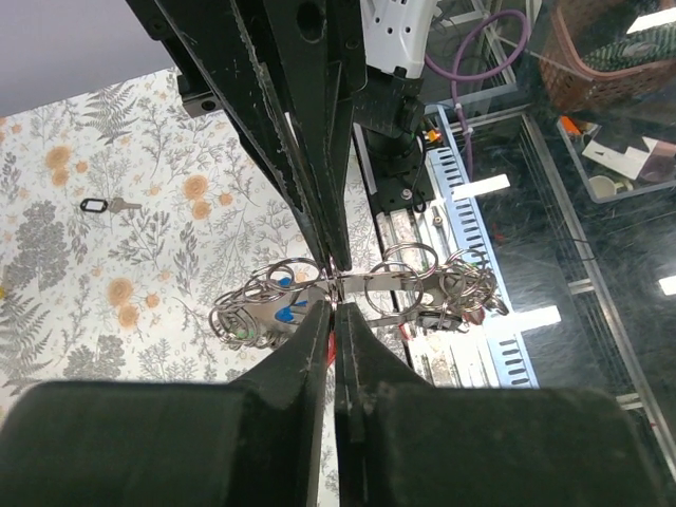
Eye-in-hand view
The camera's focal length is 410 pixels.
**Judging from the image, how far is the spot at (129,213) from the spot at (171,37)?
1. 111.1 cm
2. 230.7 cm
3. 25.7 cm
4. 53.5 cm**
4.

**Farther one, the spot at (129,213) or the spot at (171,37)?
1. the spot at (171,37)
2. the spot at (129,213)**
2.

**Tell me the distance from the viewpoint to the spot at (459,214).
1. 52.9 cm
2. 31.3 cm**
1.

**How much is the distance from the spot at (362,72) to the spot at (201,348)?
1. 138.2 cm
2. 65.0 cm
3. 44.6 cm
4. 94.8 cm**
3.

**Would you say the spot at (362,72) sits under 30 cm away from the camera?
1. Yes
2. No**
1.

**Let me know the depth of the spot at (170,358).
1. 13.7 cm
2. 26.9 cm
3. 6.9 cm
4. 53.0 cm**
4.

**Estimate the camera's range to the spot at (206,254).
1. 84.4 cm
2. 56.9 cm**
2.

**please estimate depth for the spot at (201,348)
1. 25.3 cm
2. 52.8 cm**
2.

